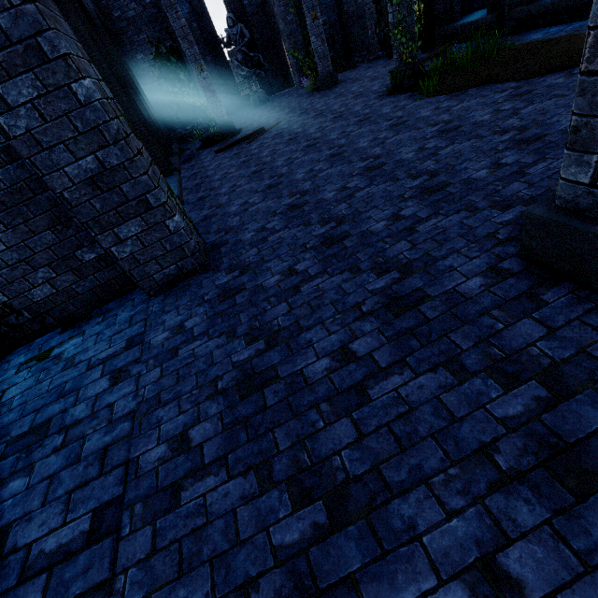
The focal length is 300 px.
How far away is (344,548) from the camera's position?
1585 millimetres

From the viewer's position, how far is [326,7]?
1551 cm

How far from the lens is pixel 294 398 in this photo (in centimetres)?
235

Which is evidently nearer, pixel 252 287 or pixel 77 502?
pixel 77 502

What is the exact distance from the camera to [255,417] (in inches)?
92.4

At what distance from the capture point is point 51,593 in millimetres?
1922

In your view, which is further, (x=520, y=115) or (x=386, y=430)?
(x=520, y=115)

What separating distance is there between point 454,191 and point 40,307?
19.8 ft

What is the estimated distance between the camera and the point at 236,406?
248cm

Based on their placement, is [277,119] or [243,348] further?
[277,119]

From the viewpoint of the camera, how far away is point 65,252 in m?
4.17

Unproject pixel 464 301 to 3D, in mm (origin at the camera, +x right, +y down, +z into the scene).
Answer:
(1374, 19, 2477)

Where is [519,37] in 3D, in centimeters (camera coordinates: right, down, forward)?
(613, -724, 829)

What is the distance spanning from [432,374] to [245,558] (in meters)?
1.62

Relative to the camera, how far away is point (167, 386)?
115 inches

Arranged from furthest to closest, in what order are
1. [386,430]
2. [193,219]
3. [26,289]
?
[193,219]
[26,289]
[386,430]

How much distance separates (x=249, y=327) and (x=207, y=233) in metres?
3.03

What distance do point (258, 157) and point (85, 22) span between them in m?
4.46

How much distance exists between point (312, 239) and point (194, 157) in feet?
33.5

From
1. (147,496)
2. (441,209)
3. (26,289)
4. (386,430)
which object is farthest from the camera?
(26,289)

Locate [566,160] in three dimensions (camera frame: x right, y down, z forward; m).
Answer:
(1.76, -0.91, 1.97)

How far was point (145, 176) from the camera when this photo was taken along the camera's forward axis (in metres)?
3.57

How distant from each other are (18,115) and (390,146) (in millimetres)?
5322
